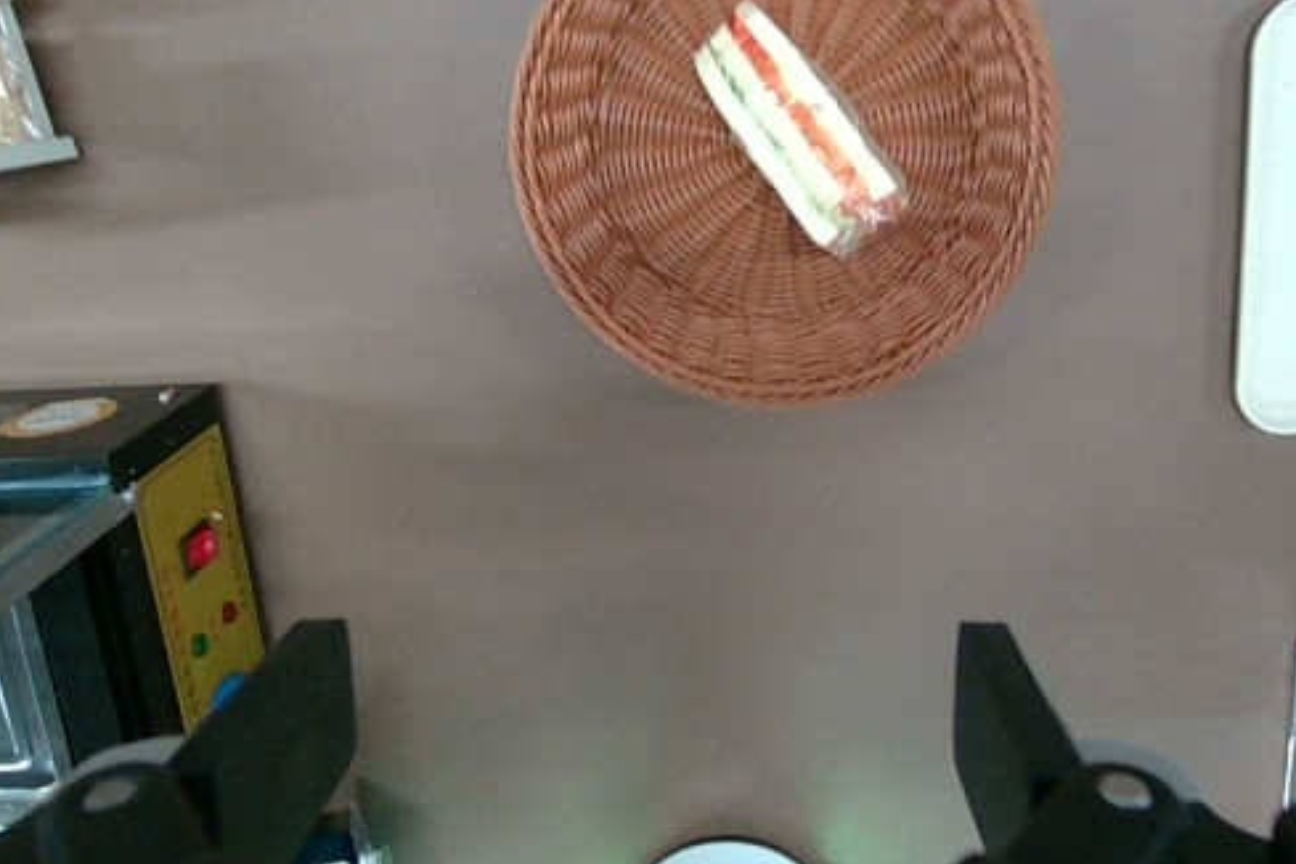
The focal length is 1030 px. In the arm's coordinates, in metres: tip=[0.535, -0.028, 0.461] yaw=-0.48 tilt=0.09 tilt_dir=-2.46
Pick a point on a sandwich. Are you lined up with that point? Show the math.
Sandwich: at (799, 128)
Spot straight below the gripper: (740, 208)
Error right in the picture: about 0.031 m
Error up in the picture: about 0.052 m
Picture right, in the arm's axes = (cos(yaw), sin(yaw)) = (cos(-0.48), sin(-0.48)) = (0.887, -0.462)
Picture up, in the arm's axes = (-sin(yaw), cos(yaw)) = (0.462, 0.887)
Move = error right * picture right + error up * picture up = 0.031 * (0.887, -0.462) + 0.052 * (0.462, 0.887) = (0.052, 0.032) m
New position = tip + move = (0.535, -0.028) + (0.052, 0.032) = (0.587, 0.004) m
Distance to move = sqrt(0.052^2 + 0.032^2) = 0.061 m
Lined up (within 0.02 m)? 0.061 >= 0.02, so no
